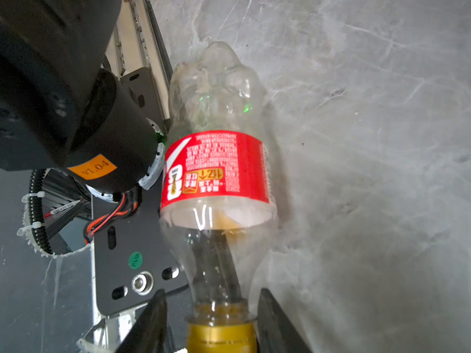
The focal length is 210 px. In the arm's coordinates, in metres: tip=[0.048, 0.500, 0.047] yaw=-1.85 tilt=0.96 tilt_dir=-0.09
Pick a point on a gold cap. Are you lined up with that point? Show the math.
Gold cap: at (221, 341)
Where the gripper would land if it went straight down: (207, 300)
Error right in the picture ≈ 0.010 m
Error up in the picture ≈ -0.011 m
Picture right, in the arm's axes = (cos(yaw), sin(yaw)) = (cos(-1.85), sin(-1.85)) = (-0.276, -0.961)
Picture up, in the arm's axes = (-sin(yaw), cos(yaw)) = (0.961, -0.276)
Move = error right × picture right + error up × picture up = 0.010 × (-0.276, -0.961) + (-0.011) × (0.961, -0.276) = (-0.013, -0.007) m
Target = tip + move = (0.048, 0.500) + (-0.013, -0.007) = (0.035, 0.493) m
Distance to move = √((-0.013)² + (-0.007)²) = 0.015 m
Lined up (within 0.02 m)? 0.015 < 0.02, so yes
